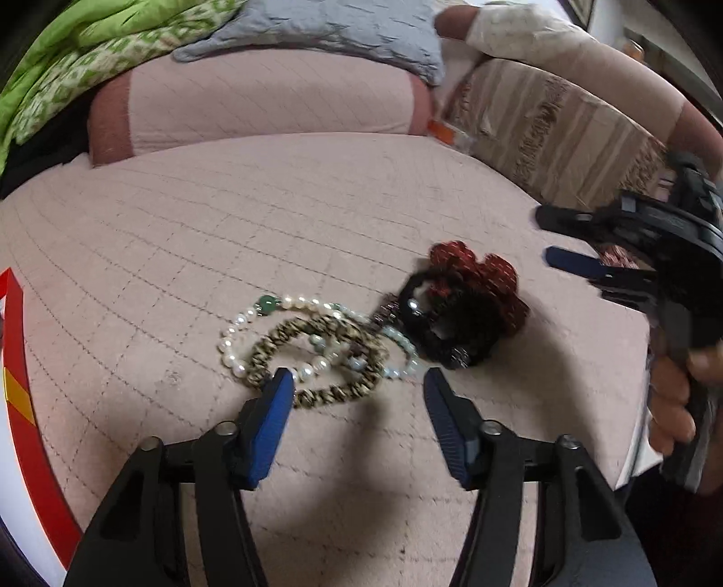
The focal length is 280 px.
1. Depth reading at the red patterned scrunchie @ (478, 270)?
Approximately 204 mm.
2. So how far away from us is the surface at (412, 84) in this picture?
Approximately 541 mm.
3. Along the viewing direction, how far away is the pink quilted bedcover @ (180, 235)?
Approximately 197 mm.
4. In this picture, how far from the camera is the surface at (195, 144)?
Approximately 348 mm.
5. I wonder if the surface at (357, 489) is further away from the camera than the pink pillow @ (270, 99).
No.
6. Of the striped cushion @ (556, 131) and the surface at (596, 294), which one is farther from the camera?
The striped cushion @ (556, 131).
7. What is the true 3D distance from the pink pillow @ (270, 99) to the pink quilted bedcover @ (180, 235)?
Approximately 380 mm.
